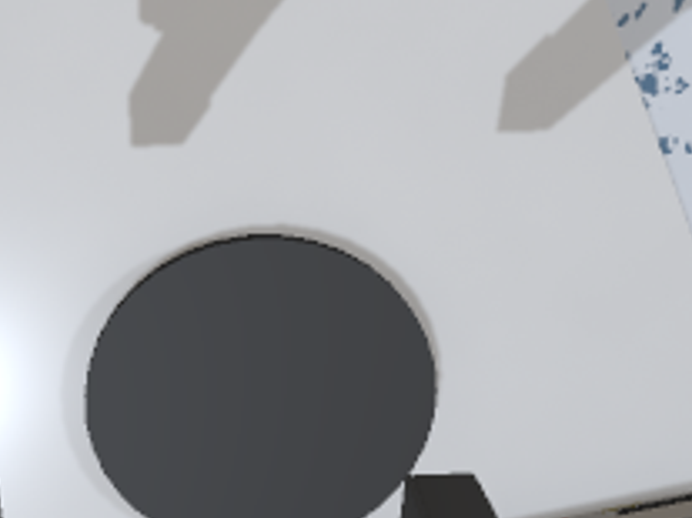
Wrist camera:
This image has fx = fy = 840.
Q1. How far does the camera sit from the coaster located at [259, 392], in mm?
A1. Around 204 mm.

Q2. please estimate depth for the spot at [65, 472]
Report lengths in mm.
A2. Around 205 mm.

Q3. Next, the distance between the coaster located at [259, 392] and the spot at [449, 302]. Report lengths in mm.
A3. Around 50 mm.

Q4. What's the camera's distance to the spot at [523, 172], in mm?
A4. Around 203 mm.

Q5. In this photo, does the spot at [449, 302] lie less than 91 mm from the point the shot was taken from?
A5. No.

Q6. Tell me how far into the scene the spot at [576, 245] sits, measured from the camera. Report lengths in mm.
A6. Around 212 mm.

